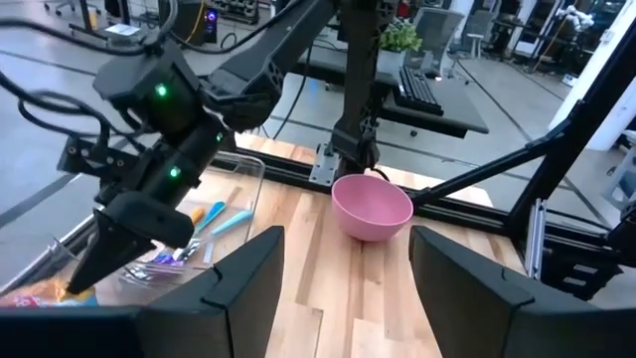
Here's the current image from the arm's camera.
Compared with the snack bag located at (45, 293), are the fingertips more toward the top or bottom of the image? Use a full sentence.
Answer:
The fingertips are nearer the top of the image than the snack bag located at (45, 293).
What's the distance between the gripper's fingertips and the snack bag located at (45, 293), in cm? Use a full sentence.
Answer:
Right now, the snack bag located at (45, 293) is 33.8 cm from the gripper tips.
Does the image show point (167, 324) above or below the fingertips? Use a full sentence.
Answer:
In the image, point (167, 324) is below the fingertips.
